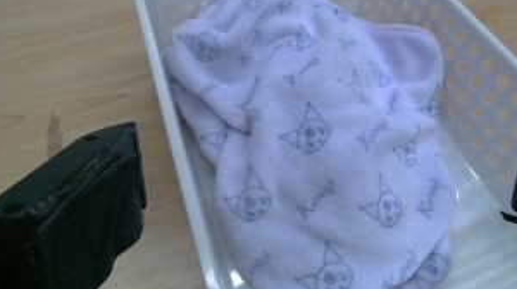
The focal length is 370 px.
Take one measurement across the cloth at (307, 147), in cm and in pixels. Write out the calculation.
Actual size ≈ 15.5 cm
Endpoints: (209, 157), (436, 136)
Apparent size = sqrt((436 - 209)^2 + (157 - 136)^2) = 228 px
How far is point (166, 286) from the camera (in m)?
0.21
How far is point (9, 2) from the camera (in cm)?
34.2
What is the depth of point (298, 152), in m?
0.21
